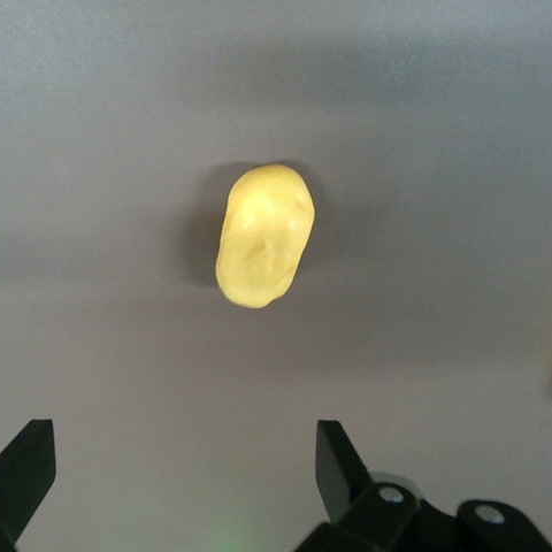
**Question:** For a student exercise: find the displacement, in the gripper frame, from the fingertips to the potato. In cm, please.
**Answer:** 4.0 centimetres to the right, 8.1 centimetres up and 11.0 centimetres forward

